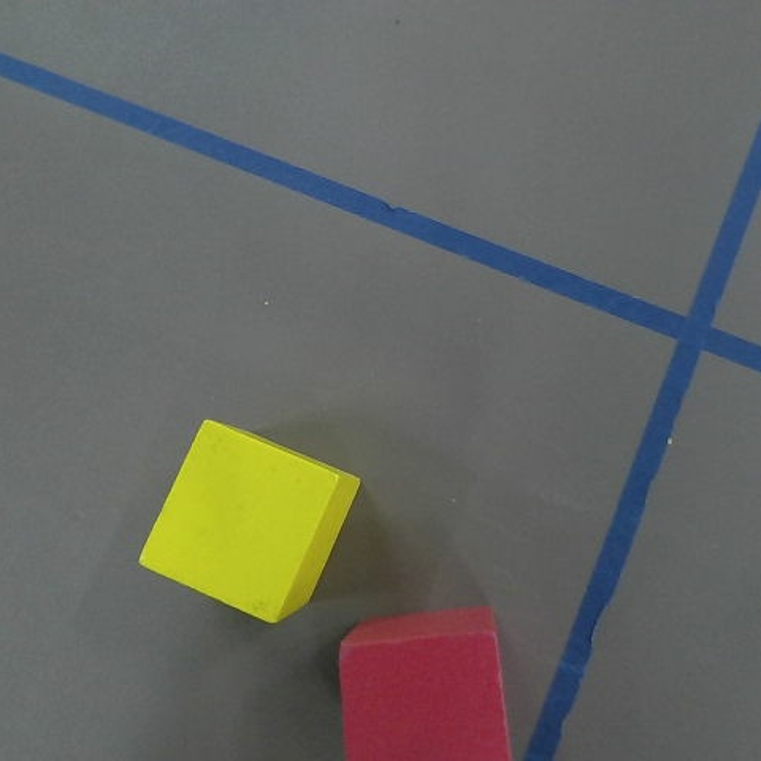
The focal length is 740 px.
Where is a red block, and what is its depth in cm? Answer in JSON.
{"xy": [420, 673], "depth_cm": 20.7}
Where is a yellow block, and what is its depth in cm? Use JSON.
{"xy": [252, 516], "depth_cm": 22.1}
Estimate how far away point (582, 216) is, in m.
0.288
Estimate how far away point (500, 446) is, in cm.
27.3
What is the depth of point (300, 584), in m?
0.228
